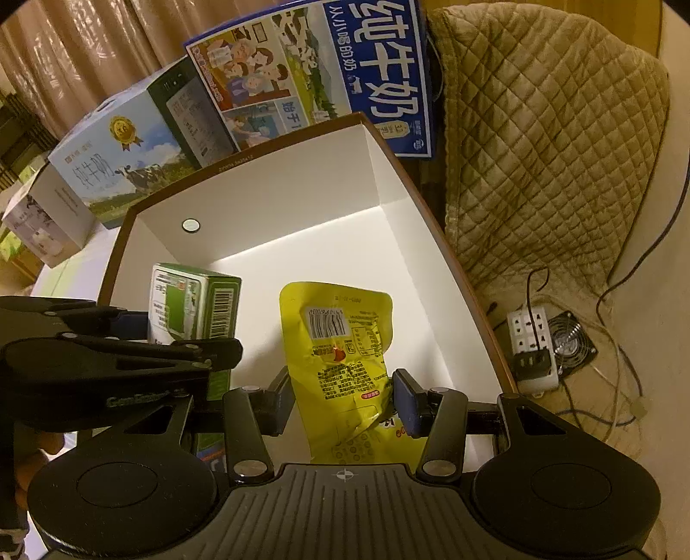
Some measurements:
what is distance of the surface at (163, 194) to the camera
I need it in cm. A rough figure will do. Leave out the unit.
26
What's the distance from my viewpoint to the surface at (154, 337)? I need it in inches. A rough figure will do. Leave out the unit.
7
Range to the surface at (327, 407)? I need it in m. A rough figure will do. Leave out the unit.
0.12
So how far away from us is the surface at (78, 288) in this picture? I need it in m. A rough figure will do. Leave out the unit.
0.41
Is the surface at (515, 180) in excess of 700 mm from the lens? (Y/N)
N.
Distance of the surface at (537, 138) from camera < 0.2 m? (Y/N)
N.
